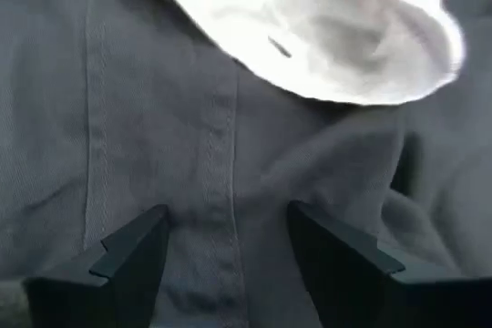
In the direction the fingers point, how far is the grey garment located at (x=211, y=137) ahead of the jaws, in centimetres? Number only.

1.8

